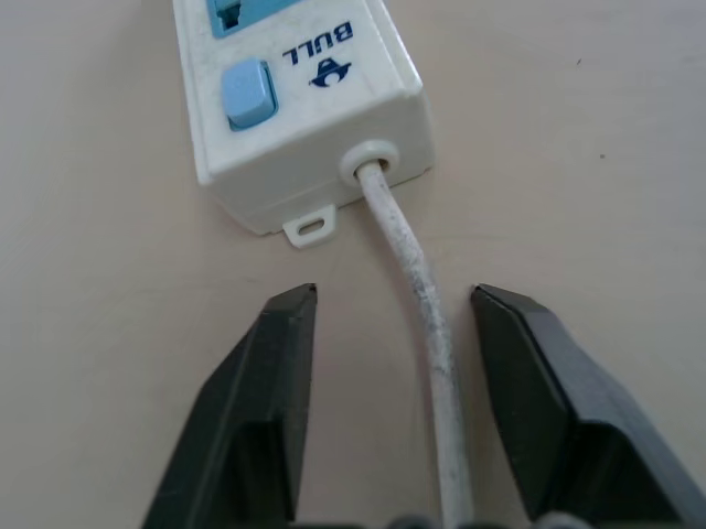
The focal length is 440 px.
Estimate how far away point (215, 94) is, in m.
0.111
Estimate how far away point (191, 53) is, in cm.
11.9
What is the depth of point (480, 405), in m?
0.092
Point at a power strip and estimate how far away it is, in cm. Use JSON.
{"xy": [305, 90], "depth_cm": 10.2}
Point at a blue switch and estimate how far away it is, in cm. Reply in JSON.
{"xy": [248, 90], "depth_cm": 10.2}
